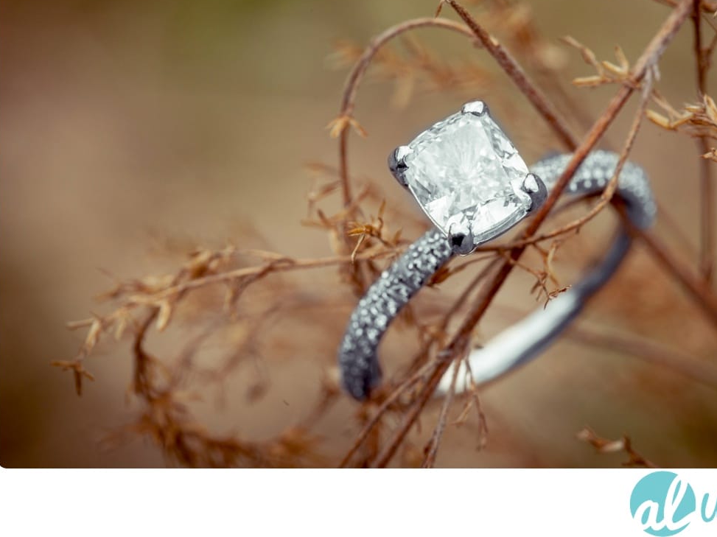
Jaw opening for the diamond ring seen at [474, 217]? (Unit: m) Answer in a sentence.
For the diamond ring seen at [474, 217], the width is 0.018 m.

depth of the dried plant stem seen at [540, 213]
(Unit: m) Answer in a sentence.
The range from the camera to the dried plant stem seen at [540, 213] is 0.058 m.

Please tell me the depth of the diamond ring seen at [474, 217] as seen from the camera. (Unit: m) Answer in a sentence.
Seen from the camera, the diamond ring seen at [474, 217] lies at a depth of 0.055 m.

